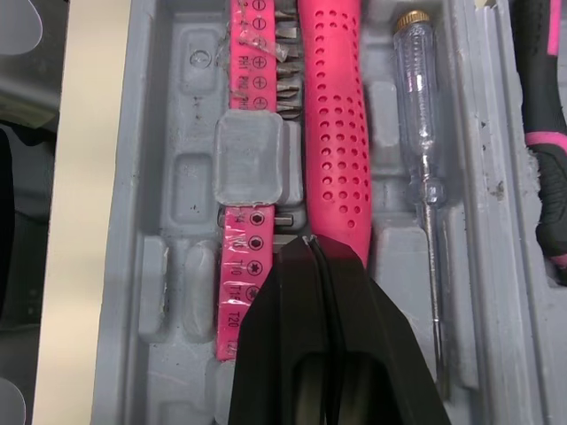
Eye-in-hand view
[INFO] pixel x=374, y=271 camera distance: 11cm
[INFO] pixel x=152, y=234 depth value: 12cm
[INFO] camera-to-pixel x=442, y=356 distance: 11cm
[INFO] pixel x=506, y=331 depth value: 10cm
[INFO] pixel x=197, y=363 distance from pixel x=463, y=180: 10cm
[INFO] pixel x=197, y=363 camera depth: 11cm
